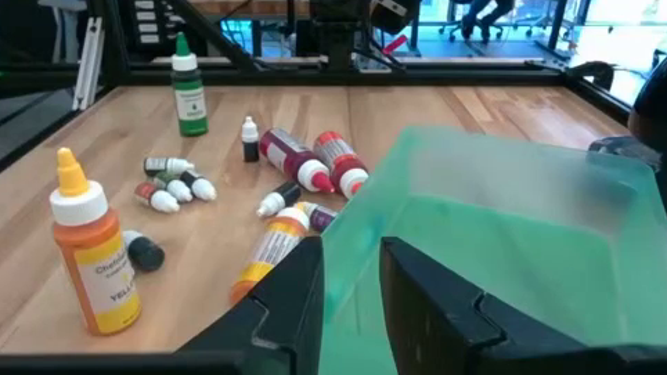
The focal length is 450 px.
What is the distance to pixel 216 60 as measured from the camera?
0.762 metres

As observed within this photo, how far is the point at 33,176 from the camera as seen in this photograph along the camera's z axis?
1.475ft

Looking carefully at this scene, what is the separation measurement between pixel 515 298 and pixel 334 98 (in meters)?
0.434

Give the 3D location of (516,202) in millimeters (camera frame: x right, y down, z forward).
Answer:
(157, 13, 392)

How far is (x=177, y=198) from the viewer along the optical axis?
1.329 feet

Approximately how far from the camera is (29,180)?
1.446 feet

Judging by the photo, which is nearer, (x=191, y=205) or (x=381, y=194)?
(x=381, y=194)

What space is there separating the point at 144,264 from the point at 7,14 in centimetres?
80.7

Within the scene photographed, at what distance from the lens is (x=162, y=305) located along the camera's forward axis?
11.77 inches

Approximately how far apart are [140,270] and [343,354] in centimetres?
18.7

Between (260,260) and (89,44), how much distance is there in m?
0.543

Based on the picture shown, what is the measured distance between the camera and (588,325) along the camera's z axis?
0.288 metres

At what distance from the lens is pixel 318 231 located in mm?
373

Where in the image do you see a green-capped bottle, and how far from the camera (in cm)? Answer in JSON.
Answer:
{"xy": [191, 87], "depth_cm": 51.8}

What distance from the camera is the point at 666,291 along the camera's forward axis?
24.1 cm

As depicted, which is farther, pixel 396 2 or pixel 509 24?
pixel 509 24

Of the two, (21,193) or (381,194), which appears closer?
(381,194)

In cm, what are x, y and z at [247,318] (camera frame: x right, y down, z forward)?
(-1.3, 2.0, 6.7)
